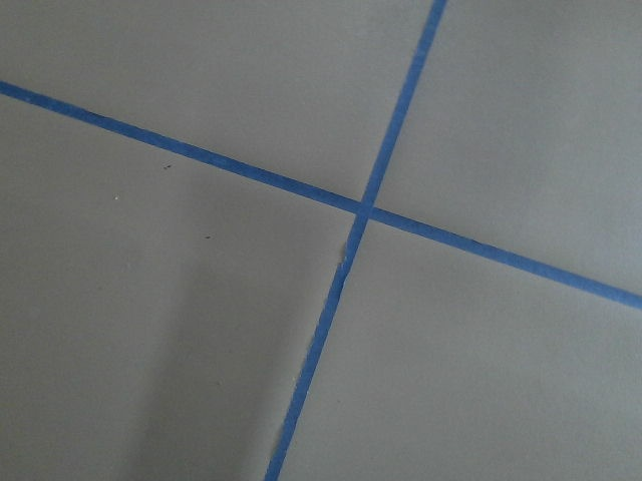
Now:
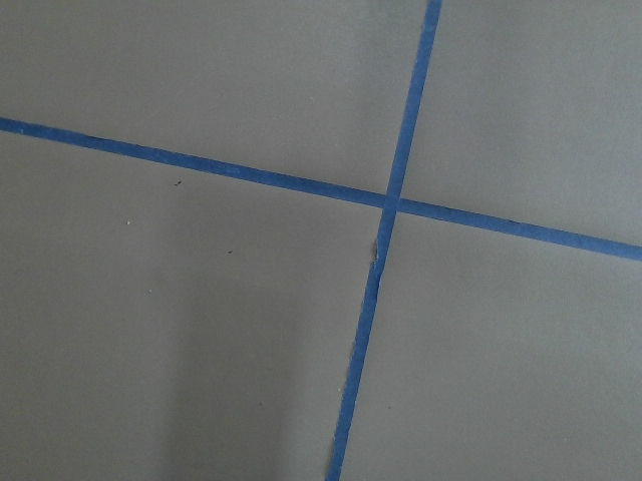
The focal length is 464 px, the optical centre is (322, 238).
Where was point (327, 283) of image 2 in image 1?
[295, 277]
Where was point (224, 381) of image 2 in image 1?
[187, 357]
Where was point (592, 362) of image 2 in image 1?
[532, 381]
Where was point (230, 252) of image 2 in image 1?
[208, 237]
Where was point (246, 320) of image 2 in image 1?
[215, 302]
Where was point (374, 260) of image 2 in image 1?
[342, 261]
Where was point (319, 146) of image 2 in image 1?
[304, 149]
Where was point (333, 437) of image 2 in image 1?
[283, 422]
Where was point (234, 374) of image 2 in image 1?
[197, 352]
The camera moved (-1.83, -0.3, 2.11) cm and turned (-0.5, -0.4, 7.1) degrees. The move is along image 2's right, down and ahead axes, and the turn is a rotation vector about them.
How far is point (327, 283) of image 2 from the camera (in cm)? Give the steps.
In image 1: (295, 277)
Lens distortion: small
Without the rotation = (295, 277) rotated by (0.5, 0.4, -7.1) degrees = (303, 276)
Parallax in x = 303 - 327 = -24 px
Pixels from centre = 303 - 322 = -19 px
Depth = (focal length * move right - pixels from centre * move ahead) / parallax = (464 * (-1.83) - (-19) * 2.11) / (-24) = (-849.12 - (-40.09)) / (-24) = -809.03 / (-24) = 33.7 cm
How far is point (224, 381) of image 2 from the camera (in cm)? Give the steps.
In image 1: (187, 357)
Lens distortion: small
Without the rotation = (187, 357) rotated by (0.5, 0.4, -7.1) degrees = (206, 368)
Parallax in x = 206 - 224 = -18 px
Pixels from centre = 206 - 322 = -116 px
Depth = (focal length * move right - pixels from centre * move ahead) / parallax = (464 * (-1.83) - (-116) * 2.11) / (-18) = (-849.12 - (-244.76)) / (-18) = -604.36 / (-18) = 33.6 cm
